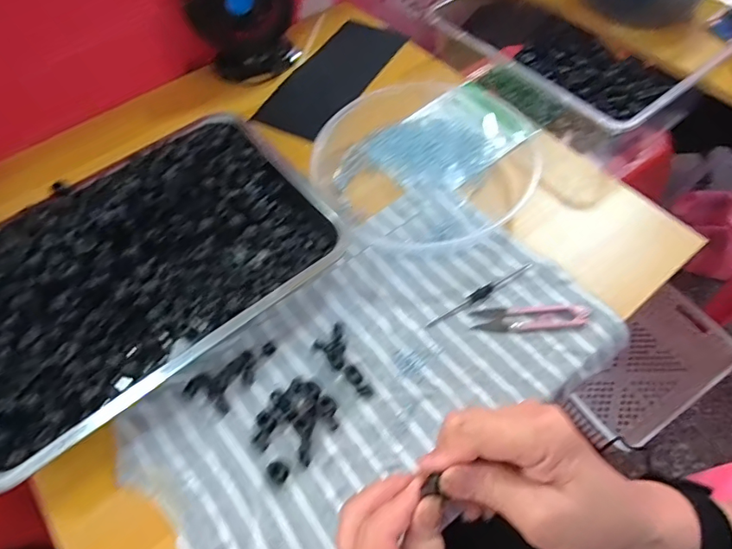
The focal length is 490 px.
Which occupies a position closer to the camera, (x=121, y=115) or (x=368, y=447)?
(x=368, y=447)

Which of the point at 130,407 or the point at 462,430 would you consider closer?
the point at 462,430

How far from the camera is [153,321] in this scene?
446mm

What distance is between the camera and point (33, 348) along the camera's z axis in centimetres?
42.3

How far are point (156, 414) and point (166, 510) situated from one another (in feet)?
0.245

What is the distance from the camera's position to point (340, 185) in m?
0.521

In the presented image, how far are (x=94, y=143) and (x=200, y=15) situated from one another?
0.199 meters

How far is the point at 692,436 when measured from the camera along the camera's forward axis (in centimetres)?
86.4

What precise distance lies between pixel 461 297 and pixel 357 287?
98 millimetres

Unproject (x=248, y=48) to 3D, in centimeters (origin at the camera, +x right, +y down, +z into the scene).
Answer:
(-14.7, -28.5, 61.9)

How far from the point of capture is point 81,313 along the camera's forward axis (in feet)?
1.440

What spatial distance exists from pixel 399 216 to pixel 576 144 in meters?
0.314

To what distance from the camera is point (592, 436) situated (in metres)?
0.829

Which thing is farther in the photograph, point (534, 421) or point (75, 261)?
point (75, 261)

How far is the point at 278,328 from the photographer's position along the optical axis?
450mm

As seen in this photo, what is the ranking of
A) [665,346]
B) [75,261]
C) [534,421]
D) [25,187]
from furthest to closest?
1. [665,346]
2. [25,187]
3. [75,261]
4. [534,421]

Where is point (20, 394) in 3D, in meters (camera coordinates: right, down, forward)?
(-0.273, 0.095, 0.407)

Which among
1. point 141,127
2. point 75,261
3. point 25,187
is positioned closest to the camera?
point 75,261

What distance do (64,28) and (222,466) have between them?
0.624 metres

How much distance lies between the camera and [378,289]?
0.463 meters

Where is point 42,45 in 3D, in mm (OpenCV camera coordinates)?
(-423, -302, 659)

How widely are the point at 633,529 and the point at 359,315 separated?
10.32 inches

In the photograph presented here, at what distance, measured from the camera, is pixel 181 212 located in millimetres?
478
